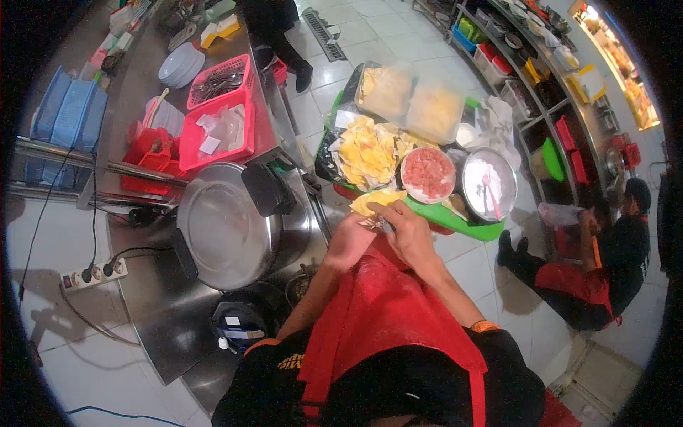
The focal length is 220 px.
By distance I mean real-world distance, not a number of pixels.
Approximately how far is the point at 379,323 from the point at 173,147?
34.15 inches

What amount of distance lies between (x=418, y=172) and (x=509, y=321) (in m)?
1.845

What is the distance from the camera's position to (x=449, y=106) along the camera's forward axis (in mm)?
557

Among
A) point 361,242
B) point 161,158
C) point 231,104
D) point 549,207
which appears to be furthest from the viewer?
point 549,207

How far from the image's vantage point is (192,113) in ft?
2.080

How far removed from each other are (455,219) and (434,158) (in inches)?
7.99

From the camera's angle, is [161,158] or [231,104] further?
[231,104]

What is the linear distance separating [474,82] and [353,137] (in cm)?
193.6

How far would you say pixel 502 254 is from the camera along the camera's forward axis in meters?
1.375

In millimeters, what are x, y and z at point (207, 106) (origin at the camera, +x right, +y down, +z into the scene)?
(-516, -440, 629)

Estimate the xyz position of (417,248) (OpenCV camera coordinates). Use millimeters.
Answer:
(127, 45, 356)

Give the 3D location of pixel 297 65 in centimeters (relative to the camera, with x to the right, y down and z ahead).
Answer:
(-40.5, -142.2, 157.5)

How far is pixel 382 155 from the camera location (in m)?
0.592

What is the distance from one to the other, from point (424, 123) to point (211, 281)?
79.6 cm

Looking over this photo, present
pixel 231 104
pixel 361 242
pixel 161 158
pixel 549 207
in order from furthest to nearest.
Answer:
pixel 549 207 → pixel 231 104 → pixel 161 158 → pixel 361 242

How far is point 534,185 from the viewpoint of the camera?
1.330 m

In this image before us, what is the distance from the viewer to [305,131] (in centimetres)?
144.7

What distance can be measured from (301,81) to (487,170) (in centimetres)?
165.0

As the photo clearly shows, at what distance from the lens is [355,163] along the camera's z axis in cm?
61.3

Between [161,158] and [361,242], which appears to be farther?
[161,158]

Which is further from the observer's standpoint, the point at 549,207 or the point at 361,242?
the point at 549,207

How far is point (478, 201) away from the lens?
634 millimetres

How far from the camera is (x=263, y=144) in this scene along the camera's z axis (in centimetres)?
68.1
